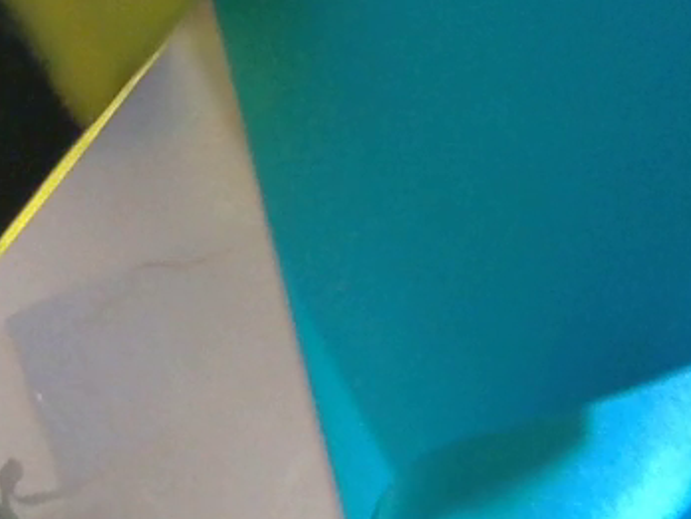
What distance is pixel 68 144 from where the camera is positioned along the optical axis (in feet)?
0.243

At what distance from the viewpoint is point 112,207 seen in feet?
0.540

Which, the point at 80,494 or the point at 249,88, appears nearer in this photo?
the point at 249,88

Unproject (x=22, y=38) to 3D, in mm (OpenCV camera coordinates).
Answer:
(-28, -19, 70)

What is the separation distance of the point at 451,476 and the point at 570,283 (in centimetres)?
3.9

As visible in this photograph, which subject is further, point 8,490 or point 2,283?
point 8,490

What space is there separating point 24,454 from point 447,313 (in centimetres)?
27.2

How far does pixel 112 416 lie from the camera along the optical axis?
8.56 inches

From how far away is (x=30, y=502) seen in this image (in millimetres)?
351

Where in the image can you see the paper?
(618, 160)

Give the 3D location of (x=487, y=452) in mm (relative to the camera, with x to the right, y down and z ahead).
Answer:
(20, 27, 106)

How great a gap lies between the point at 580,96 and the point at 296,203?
5.1cm

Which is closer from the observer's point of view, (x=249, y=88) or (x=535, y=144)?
(x=535, y=144)

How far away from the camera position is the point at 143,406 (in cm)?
19.6

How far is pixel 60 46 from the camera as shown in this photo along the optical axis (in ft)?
0.235

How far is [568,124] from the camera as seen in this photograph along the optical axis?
8.0 cm

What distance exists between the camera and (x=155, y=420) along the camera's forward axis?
7.63 inches

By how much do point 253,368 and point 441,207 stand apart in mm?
64
